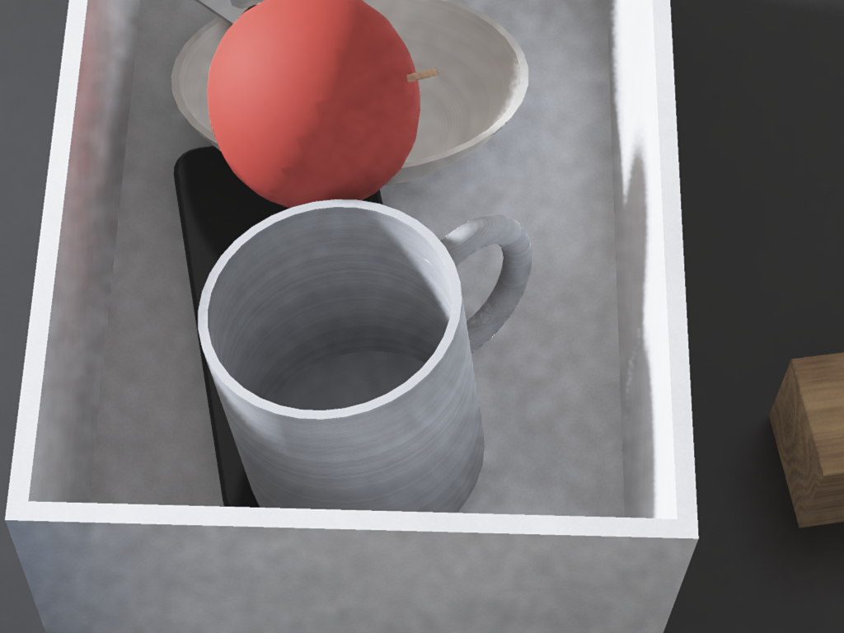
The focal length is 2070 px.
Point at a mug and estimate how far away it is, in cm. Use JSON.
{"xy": [352, 342], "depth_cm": 73.7}
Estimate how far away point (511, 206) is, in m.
0.79
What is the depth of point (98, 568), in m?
0.63
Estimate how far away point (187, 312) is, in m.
0.77
